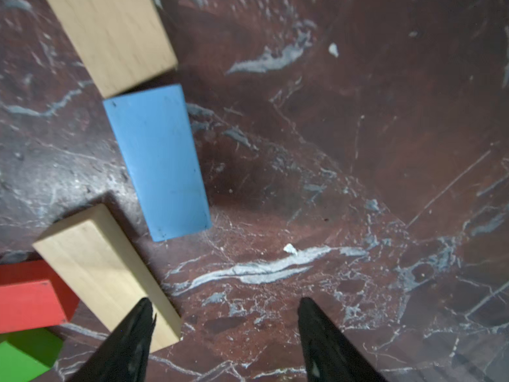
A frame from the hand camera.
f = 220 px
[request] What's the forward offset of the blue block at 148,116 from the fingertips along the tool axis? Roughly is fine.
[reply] 2 centimetres.
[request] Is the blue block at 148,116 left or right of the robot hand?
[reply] Left.
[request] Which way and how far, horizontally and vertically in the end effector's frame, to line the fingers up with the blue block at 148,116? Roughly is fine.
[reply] 3 centimetres left and 7 centimetres up.
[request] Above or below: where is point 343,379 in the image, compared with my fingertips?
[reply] Below.
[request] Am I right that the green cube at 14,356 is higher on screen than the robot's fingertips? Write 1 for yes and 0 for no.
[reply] 0.
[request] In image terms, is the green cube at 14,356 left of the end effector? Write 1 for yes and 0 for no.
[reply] 1
